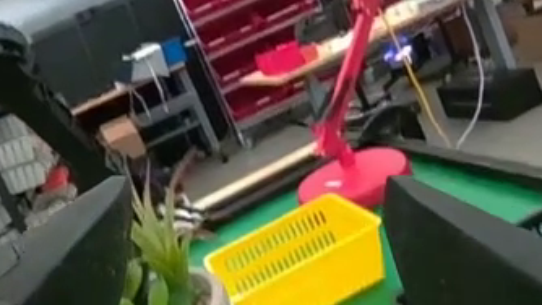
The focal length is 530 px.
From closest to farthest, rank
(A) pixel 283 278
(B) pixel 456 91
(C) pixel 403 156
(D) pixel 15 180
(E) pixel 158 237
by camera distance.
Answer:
(E) pixel 158 237, (A) pixel 283 278, (C) pixel 403 156, (D) pixel 15 180, (B) pixel 456 91

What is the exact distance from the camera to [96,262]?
79 millimetres

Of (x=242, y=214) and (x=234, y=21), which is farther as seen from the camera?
(x=234, y=21)

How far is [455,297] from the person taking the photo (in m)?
0.09

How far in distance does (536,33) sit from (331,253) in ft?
13.12

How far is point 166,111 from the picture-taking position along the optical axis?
15.137 feet

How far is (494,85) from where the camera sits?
3420 millimetres

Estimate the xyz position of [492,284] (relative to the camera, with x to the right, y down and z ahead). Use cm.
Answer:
(3.0, 1.8, 7.7)

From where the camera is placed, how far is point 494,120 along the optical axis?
3.35 meters

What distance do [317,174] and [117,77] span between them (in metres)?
4.16

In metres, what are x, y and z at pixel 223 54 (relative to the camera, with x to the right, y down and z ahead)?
(-0.458, -0.920, 4.817)

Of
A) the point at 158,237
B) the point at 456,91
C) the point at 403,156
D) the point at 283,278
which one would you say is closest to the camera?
the point at 158,237

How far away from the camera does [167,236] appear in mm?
317

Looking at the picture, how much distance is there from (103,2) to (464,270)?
4905 mm

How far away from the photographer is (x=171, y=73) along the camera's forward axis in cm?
466.8

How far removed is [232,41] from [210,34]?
0.22 meters

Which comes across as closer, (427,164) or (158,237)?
(158,237)

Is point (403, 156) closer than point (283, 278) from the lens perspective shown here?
No

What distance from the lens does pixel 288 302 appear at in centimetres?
47.7

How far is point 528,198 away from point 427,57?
152.13 inches

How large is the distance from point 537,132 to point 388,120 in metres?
2.40

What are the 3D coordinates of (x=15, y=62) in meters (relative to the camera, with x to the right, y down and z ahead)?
(-0.274, -0.095, 0.523)

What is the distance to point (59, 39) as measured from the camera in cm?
439.2
